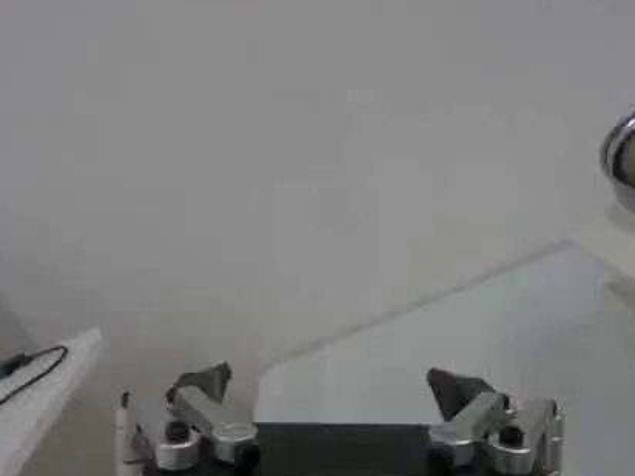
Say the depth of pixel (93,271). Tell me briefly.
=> In camera coordinates, pixel (93,271) has a depth of 75.3 cm.
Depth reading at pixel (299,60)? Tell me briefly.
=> The depth at pixel (299,60) is 64.0 cm.
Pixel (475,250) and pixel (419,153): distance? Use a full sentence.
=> The segment joining pixel (475,250) and pixel (419,153) has a length of 16.3 cm.
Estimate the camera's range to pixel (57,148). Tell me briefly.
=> The depth at pixel (57,148) is 68.8 cm.
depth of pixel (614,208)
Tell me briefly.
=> The camera sees pixel (614,208) at a depth of 36.1 cm.
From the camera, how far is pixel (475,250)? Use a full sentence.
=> The estimated depth of pixel (475,250) from the camera is 72.4 cm.
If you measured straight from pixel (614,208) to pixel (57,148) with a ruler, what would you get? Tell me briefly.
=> Between pixel (614,208) and pixel (57,148), the distance is 66.1 cm.
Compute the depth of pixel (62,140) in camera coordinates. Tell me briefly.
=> The camera is separated from pixel (62,140) by 68.5 cm.
